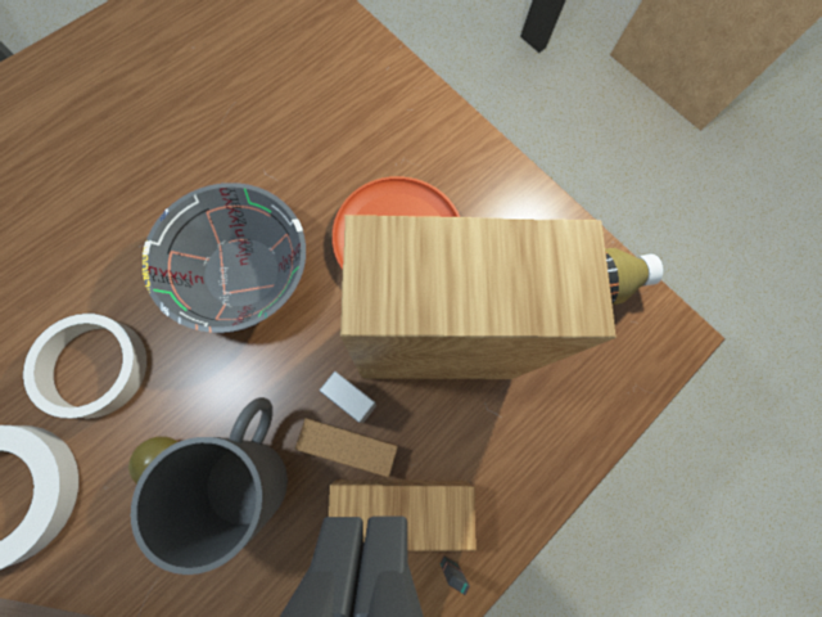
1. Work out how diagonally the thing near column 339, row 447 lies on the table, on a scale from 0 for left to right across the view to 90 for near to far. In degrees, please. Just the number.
16
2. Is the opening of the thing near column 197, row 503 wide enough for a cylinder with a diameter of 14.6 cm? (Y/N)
N
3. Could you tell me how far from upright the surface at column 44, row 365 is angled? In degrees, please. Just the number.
0
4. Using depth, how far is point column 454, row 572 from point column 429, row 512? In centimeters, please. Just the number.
4.7
